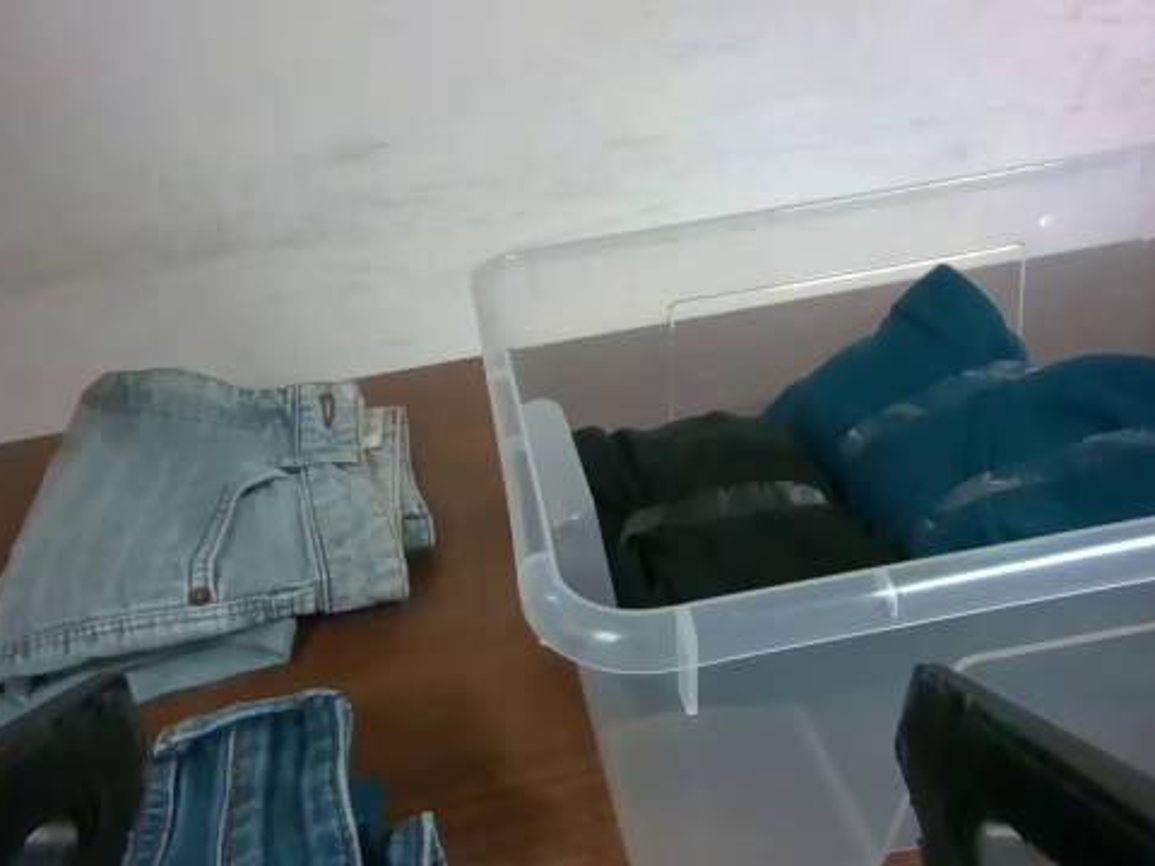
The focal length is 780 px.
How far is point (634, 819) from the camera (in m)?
0.242
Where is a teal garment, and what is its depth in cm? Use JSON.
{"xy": [944, 335], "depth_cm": 35.6}
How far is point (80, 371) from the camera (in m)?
0.606
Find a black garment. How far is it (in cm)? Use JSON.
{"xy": [725, 525], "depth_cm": 31.1}
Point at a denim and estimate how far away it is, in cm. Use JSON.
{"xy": [227, 518], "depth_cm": 39.2}
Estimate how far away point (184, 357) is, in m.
0.612
